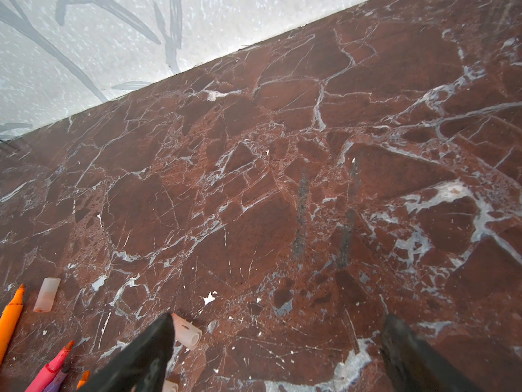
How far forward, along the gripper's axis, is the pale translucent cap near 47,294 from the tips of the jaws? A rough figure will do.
I'd say 13 centimeters.

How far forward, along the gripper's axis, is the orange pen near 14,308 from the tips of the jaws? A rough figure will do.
I'd say 13 centimeters.

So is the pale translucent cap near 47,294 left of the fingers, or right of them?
Going by the photo, left.

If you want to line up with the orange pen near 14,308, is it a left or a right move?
Left, as far as I can tell.

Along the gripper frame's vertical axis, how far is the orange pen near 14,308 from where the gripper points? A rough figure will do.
For the arm to point straight at the orange pen near 14,308, its up/down shift in the gripper's frame is 15 centimeters down.

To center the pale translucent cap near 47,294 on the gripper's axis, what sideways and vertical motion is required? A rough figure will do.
Move the gripper 28 centimeters left and 13 centimeters down.

